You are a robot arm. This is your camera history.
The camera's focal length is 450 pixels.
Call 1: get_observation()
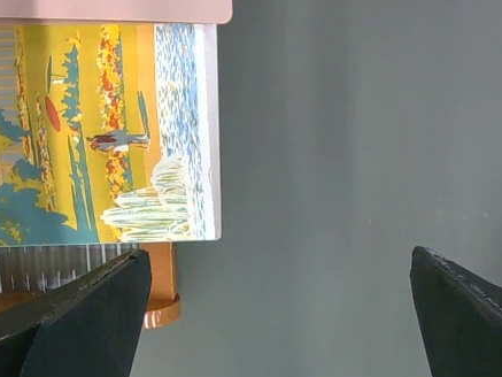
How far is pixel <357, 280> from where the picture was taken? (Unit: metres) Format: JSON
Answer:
{"answer_m": 0.298}
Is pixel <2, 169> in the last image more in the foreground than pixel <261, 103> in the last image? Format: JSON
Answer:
{"answer": true}
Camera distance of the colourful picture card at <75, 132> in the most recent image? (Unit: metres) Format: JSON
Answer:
{"answer_m": 0.246}
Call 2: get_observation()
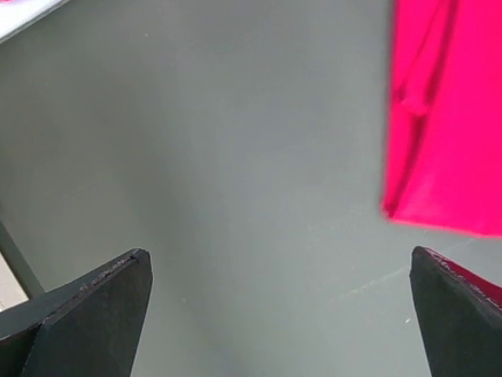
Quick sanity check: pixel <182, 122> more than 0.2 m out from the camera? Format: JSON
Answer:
{"answer": true}
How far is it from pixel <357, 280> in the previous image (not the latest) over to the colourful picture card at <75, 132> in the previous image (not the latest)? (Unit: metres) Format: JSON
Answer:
{"answer_m": 0.197}
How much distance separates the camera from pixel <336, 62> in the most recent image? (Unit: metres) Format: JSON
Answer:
{"answer_m": 0.324}
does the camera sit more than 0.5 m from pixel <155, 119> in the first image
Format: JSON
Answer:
{"answer": false}
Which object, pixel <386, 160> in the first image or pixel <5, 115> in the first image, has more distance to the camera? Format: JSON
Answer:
{"answer": "pixel <386, 160> in the first image"}
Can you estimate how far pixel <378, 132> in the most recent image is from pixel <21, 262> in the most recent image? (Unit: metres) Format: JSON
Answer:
{"answer_m": 0.297}
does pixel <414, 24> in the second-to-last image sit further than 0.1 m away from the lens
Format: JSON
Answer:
{"answer": true}
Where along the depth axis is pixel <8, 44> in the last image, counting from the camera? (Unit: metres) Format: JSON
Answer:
{"answer_m": 0.337}
